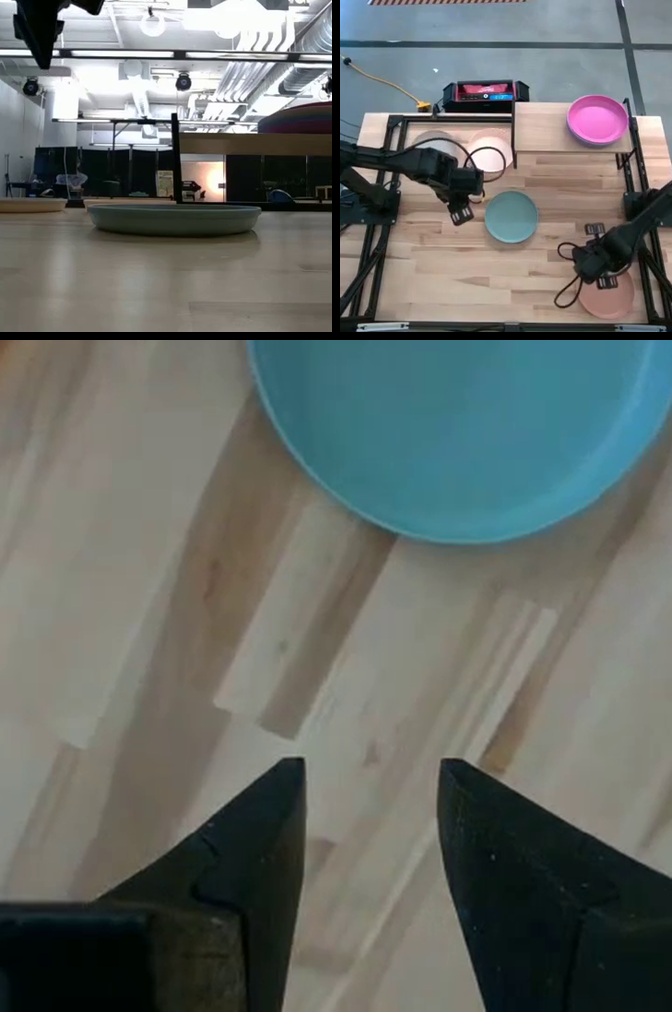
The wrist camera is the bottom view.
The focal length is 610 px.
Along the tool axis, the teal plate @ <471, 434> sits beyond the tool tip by 196 millimetres.
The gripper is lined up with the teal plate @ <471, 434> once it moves 55 millimetres right and 67 millimetres up.
